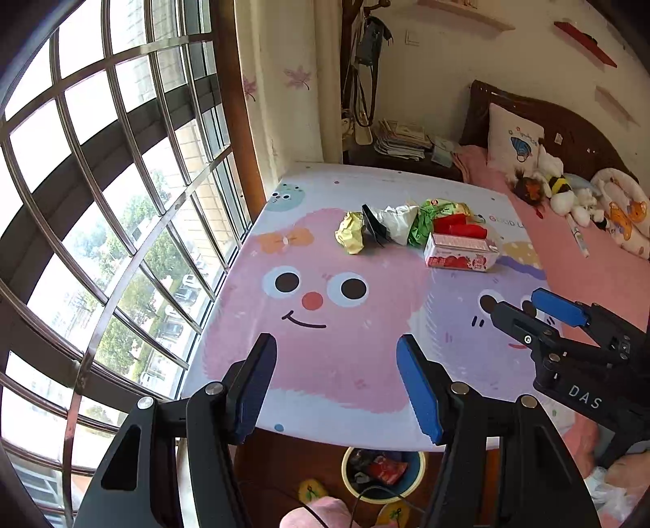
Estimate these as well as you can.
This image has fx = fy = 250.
### If I'm looking through this camera, how far away is pixel column 472, row 331?
Options: 39.3cm | 55.5cm | 27.9cm
39.3cm

### What's the distance from my viewpoint to pixel column 522, row 179?
Options: 85.8cm | 150.7cm
85.8cm

### Give me the depth of pixel column 286, row 425.
Options: 30.7cm | 66.9cm
30.7cm

### Depth to pixel column 301, row 73, please.
Options: 32.3cm | 21.8cm | 48.0cm | 14.7cm
48.0cm

### Okay, pixel column 434, row 146 versus pixel column 456, row 388: which one's closer to the camera?
Options: pixel column 434, row 146 | pixel column 456, row 388
pixel column 456, row 388

